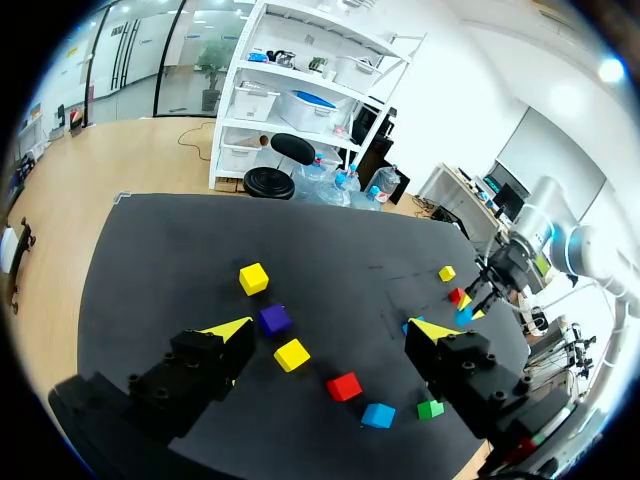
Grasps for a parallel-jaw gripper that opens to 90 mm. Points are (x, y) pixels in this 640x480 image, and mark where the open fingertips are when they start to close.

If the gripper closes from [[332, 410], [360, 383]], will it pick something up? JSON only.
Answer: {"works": true}

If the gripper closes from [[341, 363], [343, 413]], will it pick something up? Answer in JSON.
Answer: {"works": true}

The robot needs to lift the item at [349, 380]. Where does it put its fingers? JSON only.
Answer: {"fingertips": [[320, 400], [358, 379]]}

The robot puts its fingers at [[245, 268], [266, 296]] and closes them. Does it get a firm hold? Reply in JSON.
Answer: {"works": true}

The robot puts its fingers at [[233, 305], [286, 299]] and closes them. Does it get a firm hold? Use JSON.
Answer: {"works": false, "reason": "misses"}

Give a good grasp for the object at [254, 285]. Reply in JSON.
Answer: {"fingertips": [[240, 267], [260, 302]]}

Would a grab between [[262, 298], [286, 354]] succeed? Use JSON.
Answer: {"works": false, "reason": "blocked"}

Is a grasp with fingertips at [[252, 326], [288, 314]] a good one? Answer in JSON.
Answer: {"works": true}

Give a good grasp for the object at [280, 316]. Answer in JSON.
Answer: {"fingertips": [[248, 337], [296, 311]]}

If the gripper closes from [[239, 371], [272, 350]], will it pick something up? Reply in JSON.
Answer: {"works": false, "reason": "finger_hits_object"}

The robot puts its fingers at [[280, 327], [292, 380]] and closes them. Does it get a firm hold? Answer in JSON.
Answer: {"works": false, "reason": "blocked"}

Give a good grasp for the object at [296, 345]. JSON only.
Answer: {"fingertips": [[272, 368], [304, 347]]}

